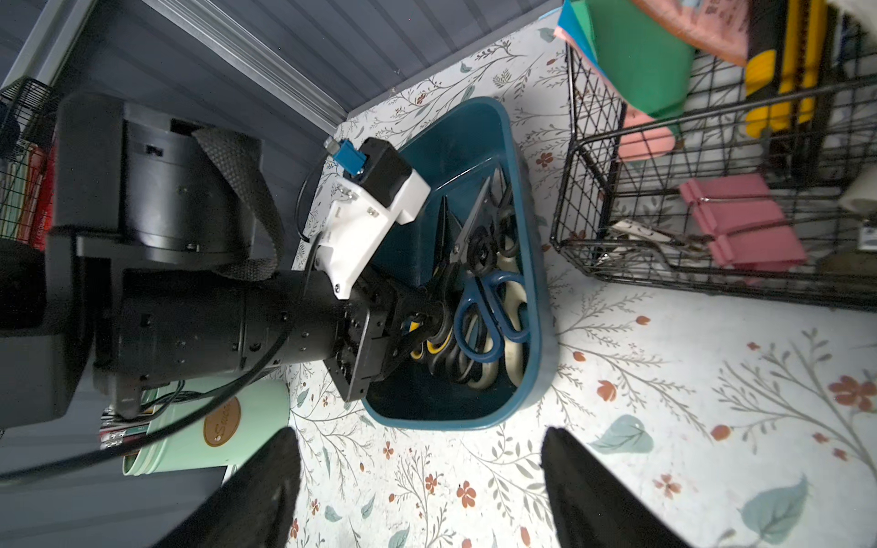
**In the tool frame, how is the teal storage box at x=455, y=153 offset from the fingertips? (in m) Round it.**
Right 0.03 meters, up 0.05 meters and forward 0.26 meters

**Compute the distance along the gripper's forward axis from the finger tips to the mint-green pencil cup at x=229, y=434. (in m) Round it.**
0.19 meters

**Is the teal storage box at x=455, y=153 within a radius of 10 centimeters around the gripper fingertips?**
Nope

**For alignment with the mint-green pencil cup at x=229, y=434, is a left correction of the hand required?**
Yep

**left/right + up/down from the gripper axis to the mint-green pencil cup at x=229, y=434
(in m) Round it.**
Left 0.24 meters and down 0.25 meters

